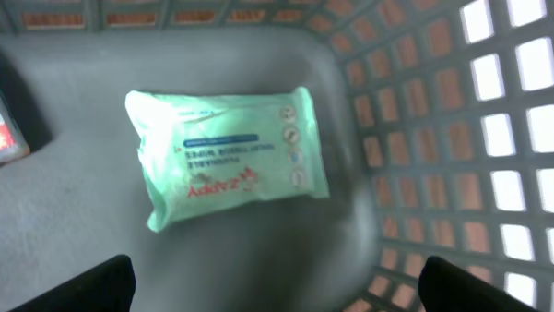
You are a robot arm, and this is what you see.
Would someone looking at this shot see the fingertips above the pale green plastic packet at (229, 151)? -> no
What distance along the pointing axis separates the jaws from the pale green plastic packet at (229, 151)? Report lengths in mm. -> 101 mm
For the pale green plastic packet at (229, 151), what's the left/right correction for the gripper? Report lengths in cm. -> left: 2.8 cm
